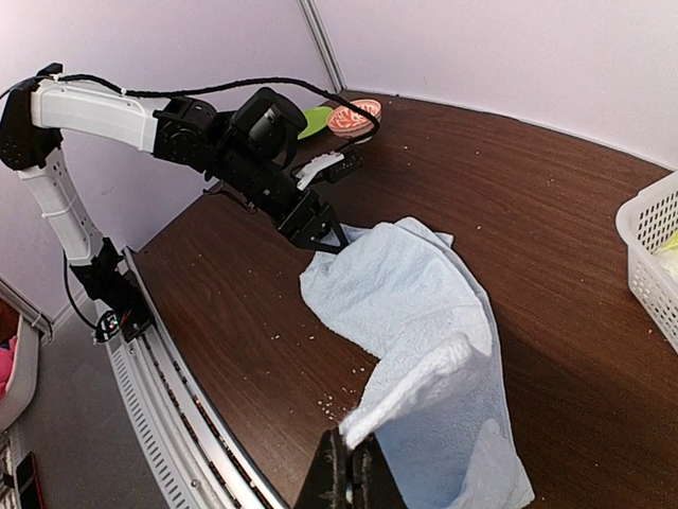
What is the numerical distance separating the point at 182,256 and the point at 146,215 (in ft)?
0.677

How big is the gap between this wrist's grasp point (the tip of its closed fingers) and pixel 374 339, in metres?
0.317

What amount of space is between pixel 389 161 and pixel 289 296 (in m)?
0.306

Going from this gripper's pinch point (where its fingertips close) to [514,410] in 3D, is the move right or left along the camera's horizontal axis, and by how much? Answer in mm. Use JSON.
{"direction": "right", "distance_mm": 166}

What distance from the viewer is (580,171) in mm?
472

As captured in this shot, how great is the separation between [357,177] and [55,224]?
517 mm

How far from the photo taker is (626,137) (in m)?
0.462

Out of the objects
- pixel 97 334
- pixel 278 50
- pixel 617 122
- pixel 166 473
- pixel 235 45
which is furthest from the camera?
pixel 278 50

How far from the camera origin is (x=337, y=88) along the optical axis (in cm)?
97.1

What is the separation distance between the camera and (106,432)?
0.425 m

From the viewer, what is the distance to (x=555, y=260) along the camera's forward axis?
39.5cm

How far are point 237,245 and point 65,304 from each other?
510 mm

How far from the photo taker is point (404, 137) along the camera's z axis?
26.53 inches

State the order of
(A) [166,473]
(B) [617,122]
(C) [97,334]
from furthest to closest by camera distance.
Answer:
(C) [97,334] > (B) [617,122] > (A) [166,473]

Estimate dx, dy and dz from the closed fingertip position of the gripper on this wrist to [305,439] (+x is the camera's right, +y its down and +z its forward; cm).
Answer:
(-4.4, 14.8, 26.1)

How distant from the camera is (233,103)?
0.802 m

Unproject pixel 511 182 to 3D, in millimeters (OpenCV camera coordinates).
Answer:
(255, -106, 503)

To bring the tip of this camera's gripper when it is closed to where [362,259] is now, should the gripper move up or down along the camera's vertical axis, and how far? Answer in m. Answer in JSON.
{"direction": "up", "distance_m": 0.046}

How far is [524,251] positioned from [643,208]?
0.165 meters

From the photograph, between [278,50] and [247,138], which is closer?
[247,138]

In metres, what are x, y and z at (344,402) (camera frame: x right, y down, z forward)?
(0.001, 0.164, 0.371)

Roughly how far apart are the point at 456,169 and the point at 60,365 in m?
0.861

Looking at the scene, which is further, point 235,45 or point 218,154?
point 235,45

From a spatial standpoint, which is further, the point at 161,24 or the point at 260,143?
the point at 161,24

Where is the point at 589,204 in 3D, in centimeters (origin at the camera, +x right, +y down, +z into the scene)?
(34.9, -6.9, 42.7)

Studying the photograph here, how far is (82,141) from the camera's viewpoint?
592 millimetres

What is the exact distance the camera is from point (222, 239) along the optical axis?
64.1cm
